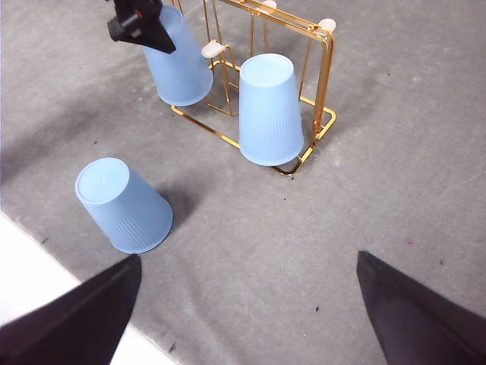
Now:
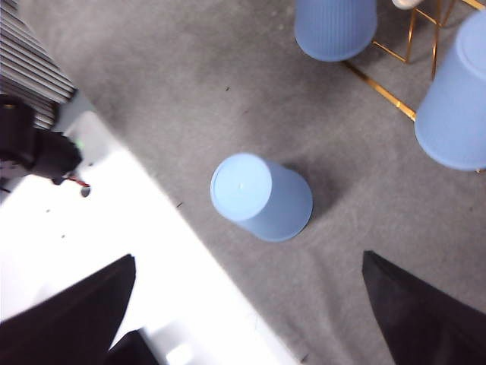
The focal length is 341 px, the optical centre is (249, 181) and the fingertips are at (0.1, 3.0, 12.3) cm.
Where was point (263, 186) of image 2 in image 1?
[122, 177]
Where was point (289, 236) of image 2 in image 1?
[154, 244]
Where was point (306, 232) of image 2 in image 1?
[169, 239]
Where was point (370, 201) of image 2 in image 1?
[217, 206]
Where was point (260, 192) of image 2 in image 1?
[119, 181]
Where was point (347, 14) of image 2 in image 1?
[186, 69]
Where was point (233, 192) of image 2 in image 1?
[96, 184]
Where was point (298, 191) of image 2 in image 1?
[158, 201]
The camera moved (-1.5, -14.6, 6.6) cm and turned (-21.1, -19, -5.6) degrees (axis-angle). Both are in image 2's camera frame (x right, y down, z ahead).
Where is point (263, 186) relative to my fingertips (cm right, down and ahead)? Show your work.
In image 1: (122, 177)
Lens distortion: small
With the camera's turn undone = (122, 177) rotated by (21.1, 19, 5.6) degrees = (244, 41)
Parallax in y = 41 − 186 = -145 px
Pixels from centre = 41 − 181 = -140 px
Depth = (focal length × move down − pixels from centre × move ahead) / parallax = (341 × (-14.6) − (-140) × 6.6) / (-145) = (-4978.6 − (-924)) / (-145) = -4054.6 / (-145) = 28.0 cm
Right of the camera = (x − centre x) × depth / focal length = (263 − 249) × 28.0 / 341 = 1.1 cm
Down from the camera = (y − centre y) × depth / focal length = (186 − 181) × 28.0 / 341 = 0.4 cm
Offset = (right, down, depth) − fingertips = (1.1, 0.4, 28.0) − (0.1, 3.0, 12.3) = (1.0, -2.6, 15.7) cm
Between the fingers? no
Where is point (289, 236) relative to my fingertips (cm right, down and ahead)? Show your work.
In image 1: (154, 244)
Lens distortion: small
With the camera's turn undone = (154, 244) rotated by (21.1, 19, 5.6) degrees = (271, 112)
Parallax in y = 112 − 236 = -124 px
Pixels from centre = 112 − 181 = -69 px
Depth = (focal length × move down − pixels from centre × move ahead) / parallax = (341 × (-14.6) − (-69) × 6.6) / (-124) = (-4978.6 − (-455.4)) / (-124) = -4523.2 / (-124) = 36.5 cm
Right of the camera = (x − centre x) × depth / focal length = (289 − 249) × 36.5 / 341 = 4.3 cm
Down from the camera = (y − centre y) × depth / focal length = (236 − 181) × 36.5 / 341 = 5.9 cm
Offset = (right, down, depth) − fingertips = (4.3, 5.9, 36.5) − (0.1, 3.0, 12.3) = (4.2, 2.9, 24.2) cm
Between the fingers? no
